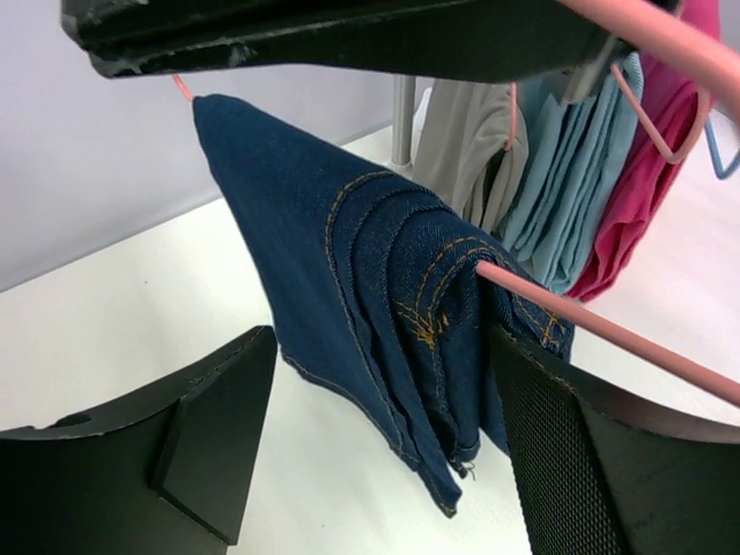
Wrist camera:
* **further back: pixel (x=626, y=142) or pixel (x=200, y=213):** pixel (x=200, y=213)
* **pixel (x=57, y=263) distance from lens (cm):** 58.1
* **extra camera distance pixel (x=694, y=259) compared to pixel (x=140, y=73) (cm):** 46.5
